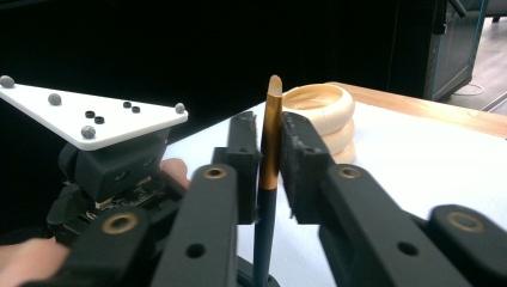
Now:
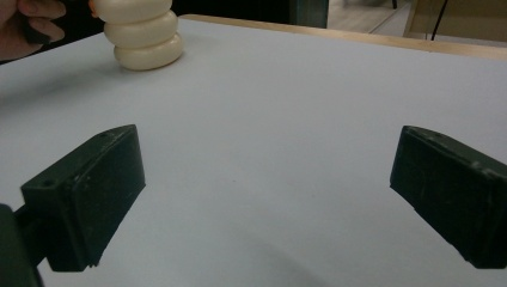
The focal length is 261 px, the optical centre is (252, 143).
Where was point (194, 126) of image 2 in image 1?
out of view
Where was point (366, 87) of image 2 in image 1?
out of view
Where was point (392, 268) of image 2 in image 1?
out of view
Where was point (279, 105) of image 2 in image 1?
out of view
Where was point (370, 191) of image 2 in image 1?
out of view
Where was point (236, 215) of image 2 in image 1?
out of view
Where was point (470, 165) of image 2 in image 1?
on the gripper
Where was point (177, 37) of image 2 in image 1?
[351, 143]
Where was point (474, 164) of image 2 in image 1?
on the gripper
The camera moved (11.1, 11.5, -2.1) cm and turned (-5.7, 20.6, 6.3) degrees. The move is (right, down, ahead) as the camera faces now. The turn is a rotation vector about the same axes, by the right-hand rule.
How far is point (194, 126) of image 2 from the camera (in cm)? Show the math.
Same point in image 1: out of view, so can't triangulate
Depth ≈ 25.9 cm
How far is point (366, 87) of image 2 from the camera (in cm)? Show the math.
Same point in image 1: out of view, so can't triangulate
Depth ≈ 28.1 cm
